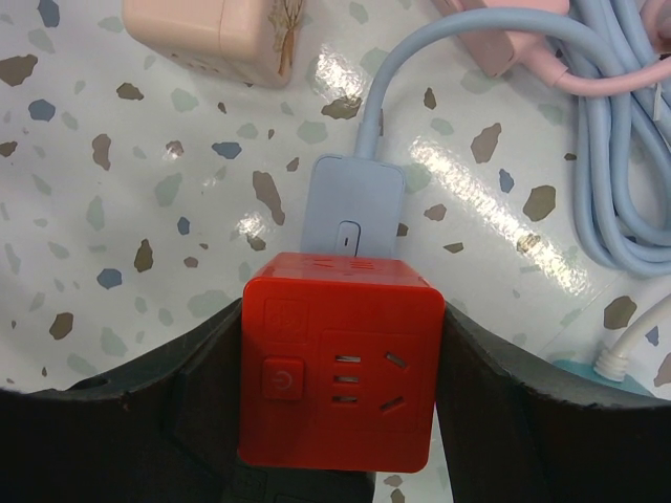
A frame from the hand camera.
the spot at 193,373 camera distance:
0.09 m
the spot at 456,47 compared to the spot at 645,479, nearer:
the spot at 645,479
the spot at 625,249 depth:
0.19 m
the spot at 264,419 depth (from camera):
0.12 m
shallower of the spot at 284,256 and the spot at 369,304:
the spot at 369,304
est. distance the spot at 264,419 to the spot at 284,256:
0.06 m
